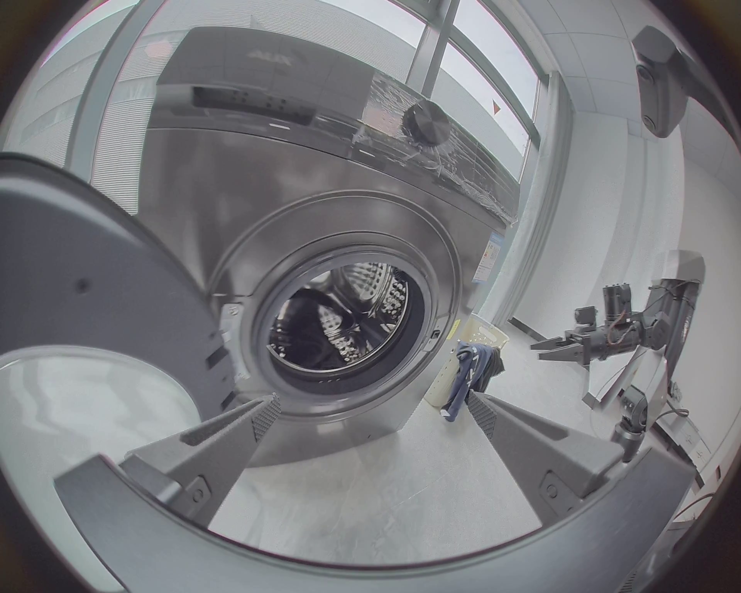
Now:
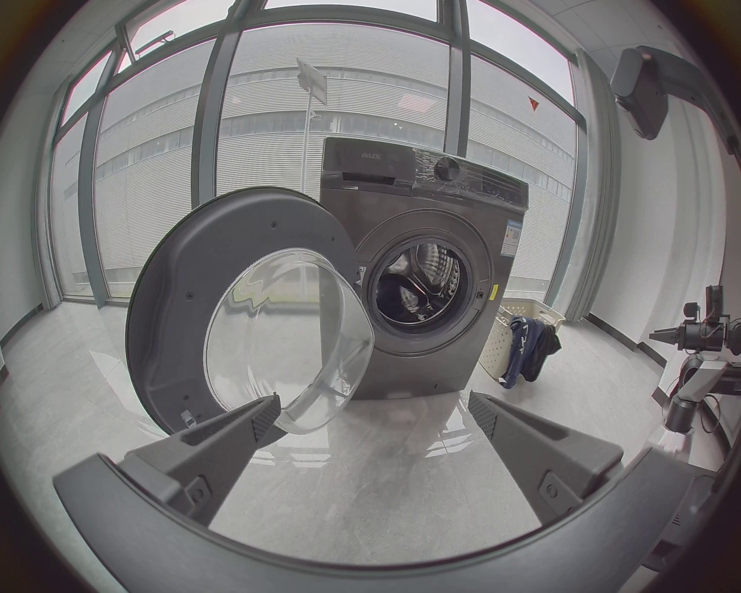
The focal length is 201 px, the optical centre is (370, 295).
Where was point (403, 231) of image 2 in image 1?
[324, 234]
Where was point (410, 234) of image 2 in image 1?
[339, 240]
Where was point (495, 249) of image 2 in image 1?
[467, 274]
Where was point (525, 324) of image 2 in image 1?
[475, 355]
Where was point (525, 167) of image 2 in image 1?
hidden
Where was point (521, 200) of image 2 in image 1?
[512, 207]
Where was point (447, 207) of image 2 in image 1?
[416, 196]
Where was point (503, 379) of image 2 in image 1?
[445, 411]
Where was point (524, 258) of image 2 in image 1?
hidden
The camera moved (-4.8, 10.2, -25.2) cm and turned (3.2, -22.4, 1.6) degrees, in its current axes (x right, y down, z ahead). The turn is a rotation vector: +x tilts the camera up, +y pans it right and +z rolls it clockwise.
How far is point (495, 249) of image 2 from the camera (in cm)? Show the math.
In image 1: (467, 274)
Lens distortion: too large to triangulate
Estimated depth ≈ 52.6 cm
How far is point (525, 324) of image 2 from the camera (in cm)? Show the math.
In image 1: (475, 355)
Lens distortion: too large to triangulate
Estimated depth ≈ 67.8 cm
